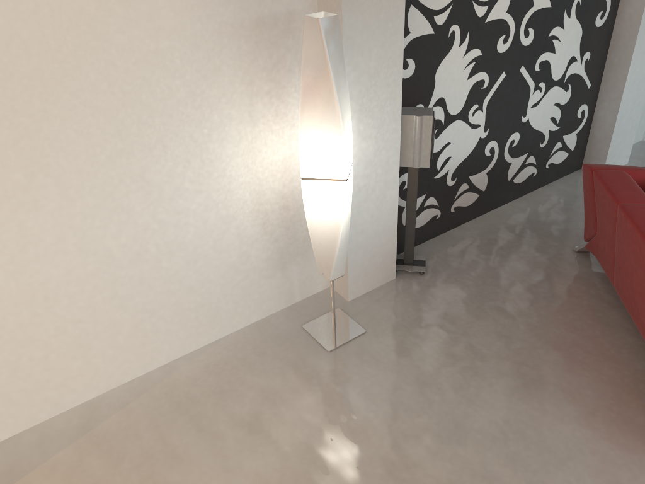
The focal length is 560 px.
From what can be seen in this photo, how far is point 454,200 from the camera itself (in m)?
4.11

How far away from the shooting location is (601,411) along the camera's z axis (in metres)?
2.76

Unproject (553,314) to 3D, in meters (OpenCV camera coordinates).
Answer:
(1.40, 0.44, 3.38)

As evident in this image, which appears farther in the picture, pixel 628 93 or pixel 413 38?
pixel 628 93

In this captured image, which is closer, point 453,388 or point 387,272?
point 453,388

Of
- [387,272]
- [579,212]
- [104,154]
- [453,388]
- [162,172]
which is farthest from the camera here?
[579,212]

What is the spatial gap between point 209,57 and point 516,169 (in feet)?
9.11

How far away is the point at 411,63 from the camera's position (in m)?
3.29

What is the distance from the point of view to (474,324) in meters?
3.34

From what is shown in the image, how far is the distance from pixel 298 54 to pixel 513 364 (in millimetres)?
2004

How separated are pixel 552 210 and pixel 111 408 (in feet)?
11.4

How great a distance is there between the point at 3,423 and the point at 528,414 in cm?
257

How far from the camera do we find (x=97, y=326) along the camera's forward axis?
2.80 m

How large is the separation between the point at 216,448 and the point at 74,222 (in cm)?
124

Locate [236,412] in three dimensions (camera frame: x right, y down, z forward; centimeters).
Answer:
(-44, 87, 285)

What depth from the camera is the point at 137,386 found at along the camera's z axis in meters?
3.03

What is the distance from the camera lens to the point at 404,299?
3.56 meters

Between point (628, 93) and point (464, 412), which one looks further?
point (628, 93)

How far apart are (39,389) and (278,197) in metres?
1.55

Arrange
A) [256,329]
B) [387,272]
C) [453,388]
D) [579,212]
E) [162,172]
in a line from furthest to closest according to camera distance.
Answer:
[579,212] > [387,272] > [256,329] > [453,388] > [162,172]

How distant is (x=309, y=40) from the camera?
2.41m

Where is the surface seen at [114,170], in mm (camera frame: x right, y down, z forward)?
(-935, -322, 2518)

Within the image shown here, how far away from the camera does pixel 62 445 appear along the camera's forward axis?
8.94 feet
